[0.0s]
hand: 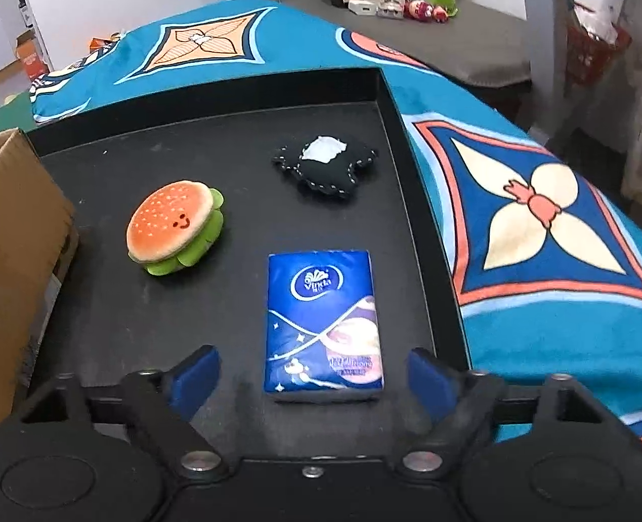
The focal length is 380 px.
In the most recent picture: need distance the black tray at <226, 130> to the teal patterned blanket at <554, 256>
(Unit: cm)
Around 25.1 cm.
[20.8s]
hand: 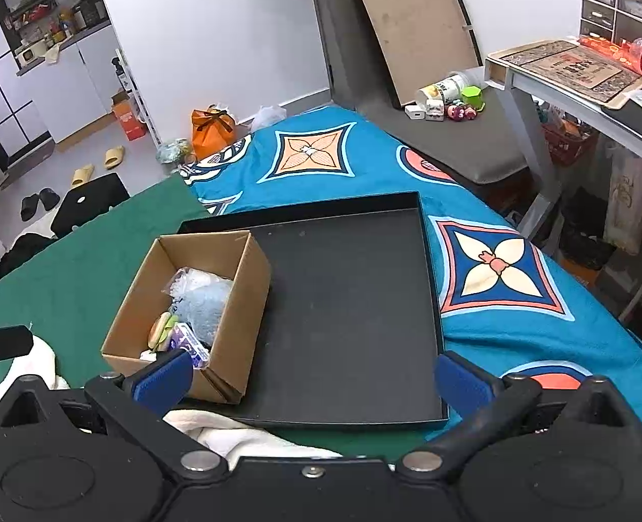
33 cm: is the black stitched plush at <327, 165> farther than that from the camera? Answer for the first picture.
no
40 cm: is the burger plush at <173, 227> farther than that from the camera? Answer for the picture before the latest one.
no
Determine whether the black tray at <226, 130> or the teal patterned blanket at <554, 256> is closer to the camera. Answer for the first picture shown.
The teal patterned blanket is closer to the camera.
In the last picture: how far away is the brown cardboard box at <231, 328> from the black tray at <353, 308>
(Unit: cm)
Straight line: 16.0 cm.
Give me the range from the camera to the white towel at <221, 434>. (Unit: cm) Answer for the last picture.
Roughly 34.9 cm.
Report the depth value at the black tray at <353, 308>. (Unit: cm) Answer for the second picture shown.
Maybe 47.0 cm.
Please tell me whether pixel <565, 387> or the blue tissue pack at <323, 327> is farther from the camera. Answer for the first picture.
The more distant is the blue tissue pack at <323, 327>.
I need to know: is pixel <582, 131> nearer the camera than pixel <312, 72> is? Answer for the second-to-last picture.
no
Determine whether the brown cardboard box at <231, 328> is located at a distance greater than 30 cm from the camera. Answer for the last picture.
yes
